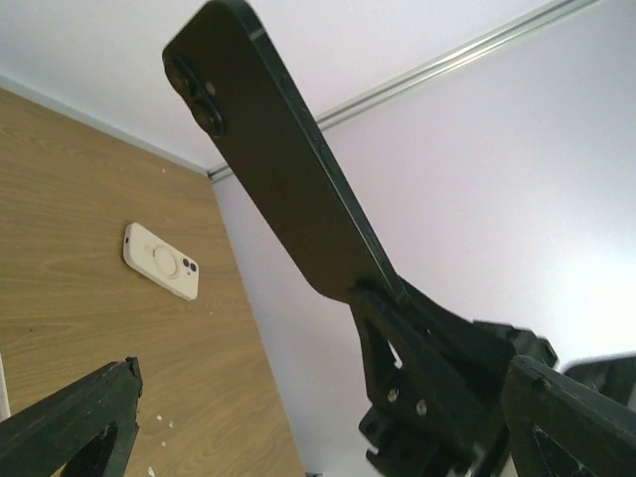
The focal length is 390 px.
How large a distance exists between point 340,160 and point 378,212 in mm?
147

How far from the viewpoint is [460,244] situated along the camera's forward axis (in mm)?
797

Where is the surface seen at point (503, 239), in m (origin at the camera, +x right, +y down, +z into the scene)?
(0.373, -0.005, 0.774)

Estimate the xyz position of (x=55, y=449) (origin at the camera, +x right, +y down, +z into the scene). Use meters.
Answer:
(-0.046, 0.036, 0.067)

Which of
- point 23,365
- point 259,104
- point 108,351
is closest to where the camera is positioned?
point 259,104

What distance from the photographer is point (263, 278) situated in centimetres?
90.5

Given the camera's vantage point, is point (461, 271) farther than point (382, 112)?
No

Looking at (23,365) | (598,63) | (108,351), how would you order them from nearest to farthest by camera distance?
(23,365) < (108,351) < (598,63)

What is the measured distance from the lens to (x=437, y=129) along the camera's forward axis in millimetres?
827

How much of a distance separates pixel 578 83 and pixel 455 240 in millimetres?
386

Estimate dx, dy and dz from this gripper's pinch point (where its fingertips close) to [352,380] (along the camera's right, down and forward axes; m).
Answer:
(0.076, 0.262, 0.743)

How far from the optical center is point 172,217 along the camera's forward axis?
0.693 m

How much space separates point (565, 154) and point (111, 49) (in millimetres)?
798

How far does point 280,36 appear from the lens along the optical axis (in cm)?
59.0

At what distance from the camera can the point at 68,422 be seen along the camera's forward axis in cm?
7.0

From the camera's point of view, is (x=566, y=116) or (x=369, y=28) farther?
(x=566, y=116)

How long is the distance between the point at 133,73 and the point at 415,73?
56.4 cm

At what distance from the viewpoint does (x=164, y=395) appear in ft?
1.687

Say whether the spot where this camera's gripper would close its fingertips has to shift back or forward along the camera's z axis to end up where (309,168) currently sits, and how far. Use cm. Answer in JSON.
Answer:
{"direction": "forward", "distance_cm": 4.9}

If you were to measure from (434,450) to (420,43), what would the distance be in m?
0.754

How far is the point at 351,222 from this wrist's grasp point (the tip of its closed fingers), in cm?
7.1

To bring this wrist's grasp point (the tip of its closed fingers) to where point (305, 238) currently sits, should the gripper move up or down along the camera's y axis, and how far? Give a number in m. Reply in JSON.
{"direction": "up", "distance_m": 0.036}

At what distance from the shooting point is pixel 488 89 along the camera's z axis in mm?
803

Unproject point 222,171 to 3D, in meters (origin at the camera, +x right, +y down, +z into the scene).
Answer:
(-0.228, -0.172, 0.941)

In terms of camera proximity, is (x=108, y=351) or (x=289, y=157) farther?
(x=108, y=351)

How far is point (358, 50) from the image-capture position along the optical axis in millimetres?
697

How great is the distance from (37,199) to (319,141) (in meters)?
0.449
